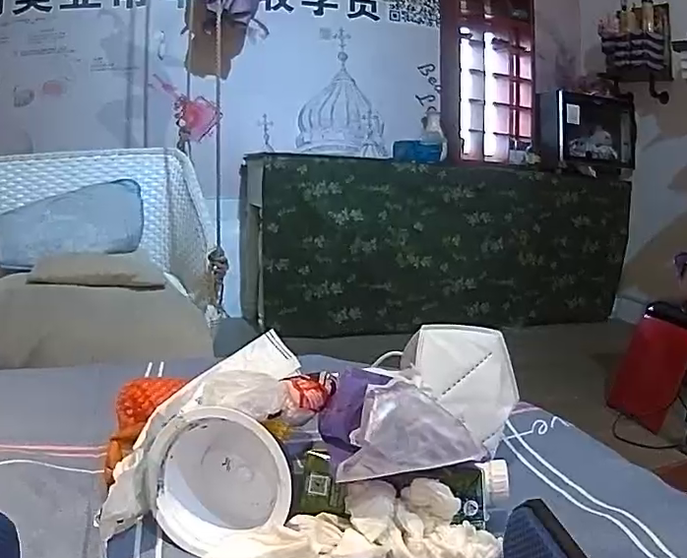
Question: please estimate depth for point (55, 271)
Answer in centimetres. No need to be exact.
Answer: Approximately 151 cm.

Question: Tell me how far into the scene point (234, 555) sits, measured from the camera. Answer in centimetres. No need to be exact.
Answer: Approximately 30 cm.

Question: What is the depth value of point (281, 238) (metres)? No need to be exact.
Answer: Approximately 2.37 m.

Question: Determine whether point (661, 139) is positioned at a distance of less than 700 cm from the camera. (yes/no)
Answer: Yes.

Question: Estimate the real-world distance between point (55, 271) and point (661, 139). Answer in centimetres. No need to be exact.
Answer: Approximately 276 cm.

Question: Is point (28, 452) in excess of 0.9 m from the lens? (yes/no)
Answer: No.

